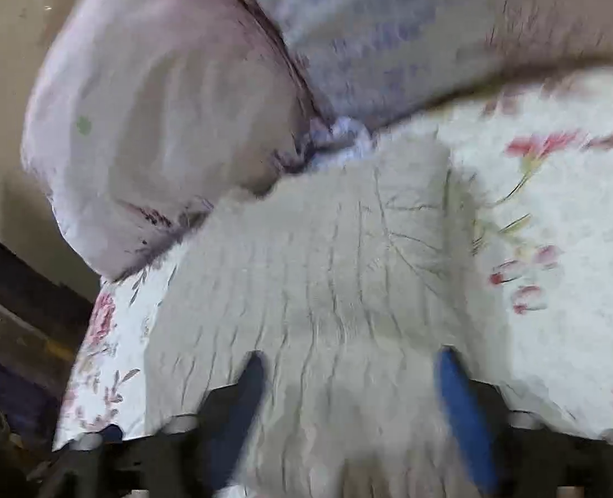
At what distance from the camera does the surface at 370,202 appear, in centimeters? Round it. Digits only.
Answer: 19
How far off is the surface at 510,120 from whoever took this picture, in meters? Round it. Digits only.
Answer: 0.20
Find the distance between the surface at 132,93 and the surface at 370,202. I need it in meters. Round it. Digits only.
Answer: 0.29
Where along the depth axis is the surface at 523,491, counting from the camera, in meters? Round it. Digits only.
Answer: 0.04
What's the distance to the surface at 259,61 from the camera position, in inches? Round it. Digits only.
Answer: 11
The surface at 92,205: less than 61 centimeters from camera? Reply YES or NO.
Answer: YES
